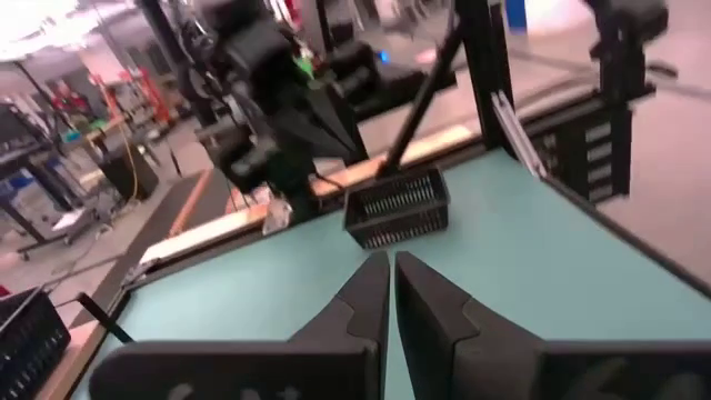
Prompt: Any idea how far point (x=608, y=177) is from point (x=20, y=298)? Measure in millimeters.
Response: 849

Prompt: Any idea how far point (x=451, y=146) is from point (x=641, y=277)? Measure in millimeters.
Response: 385

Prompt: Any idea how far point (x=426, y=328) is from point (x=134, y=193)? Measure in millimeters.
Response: 4666

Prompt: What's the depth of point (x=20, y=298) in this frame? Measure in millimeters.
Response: 312

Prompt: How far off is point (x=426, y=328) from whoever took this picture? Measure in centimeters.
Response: 7.1

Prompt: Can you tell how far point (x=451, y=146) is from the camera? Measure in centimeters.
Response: 67.5

